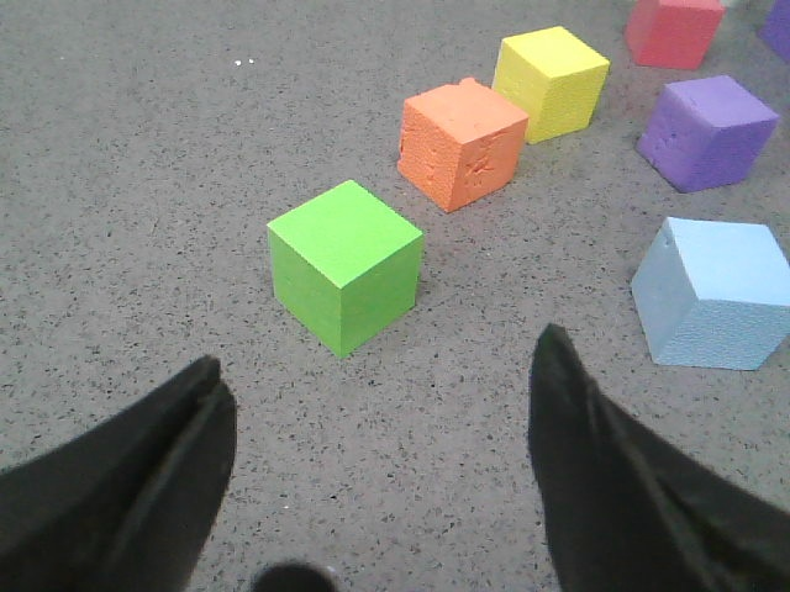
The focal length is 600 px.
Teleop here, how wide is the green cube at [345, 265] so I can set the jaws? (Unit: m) Roughly 0.087 m
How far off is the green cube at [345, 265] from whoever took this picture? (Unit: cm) Roughly 30.4 cm
